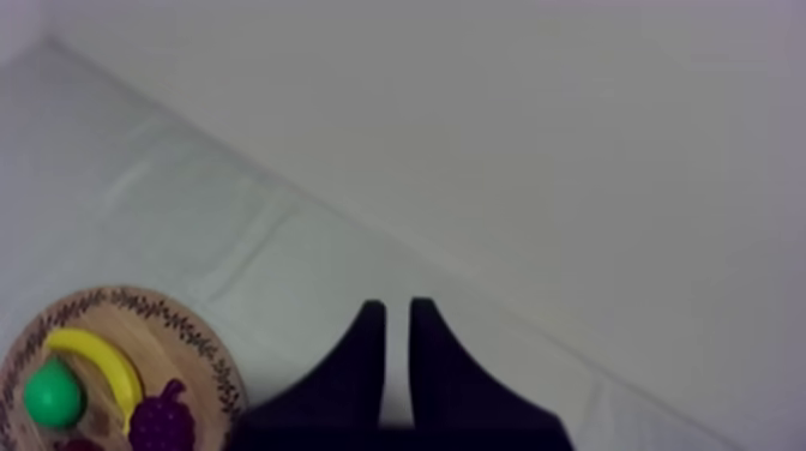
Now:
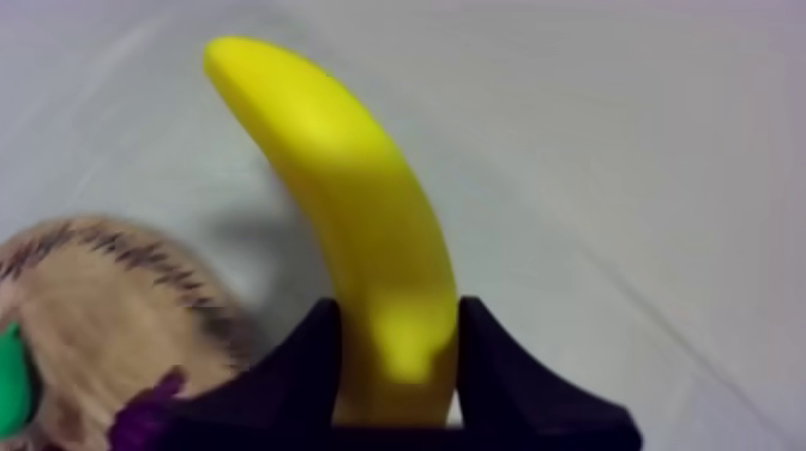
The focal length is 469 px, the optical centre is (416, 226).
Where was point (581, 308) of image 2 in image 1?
[471, 330]
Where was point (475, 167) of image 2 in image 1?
[377, 239]
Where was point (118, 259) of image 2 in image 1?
[136, 312]
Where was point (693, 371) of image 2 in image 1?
[592, 373]
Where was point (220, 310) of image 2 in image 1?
[205, 340]
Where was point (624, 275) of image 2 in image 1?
[507, 303]
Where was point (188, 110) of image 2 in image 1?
[179, 218]
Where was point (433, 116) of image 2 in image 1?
[344, 209]
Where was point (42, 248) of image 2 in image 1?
[82, 308]
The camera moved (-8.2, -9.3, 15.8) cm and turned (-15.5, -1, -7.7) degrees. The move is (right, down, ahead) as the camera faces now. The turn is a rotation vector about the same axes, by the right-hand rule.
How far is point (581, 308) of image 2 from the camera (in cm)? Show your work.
Same point in image 1: (471, 330)
Lens distortion: too large to triangulate
Depth ~ 40.4 cm
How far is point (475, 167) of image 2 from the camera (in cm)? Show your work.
Same point in image 1: (377, 239)
Lens distortion: small
Without the rotation = (377, 239) rotated by (15.5, 1, 7.7) degrees = (391, 105)
Shift in x = 391 - 475 = -84 px
Pixels from centre = 391 - 416 = -25 px
Depth = (focal length * move right - pixels from centre * move ahead) / shift = (469 * (-8.2) - (-25) * 15.8) / (-84) = (-3845.8 - (-395)) / (-84) = -3450.8 / (-84) = 41.1 cm
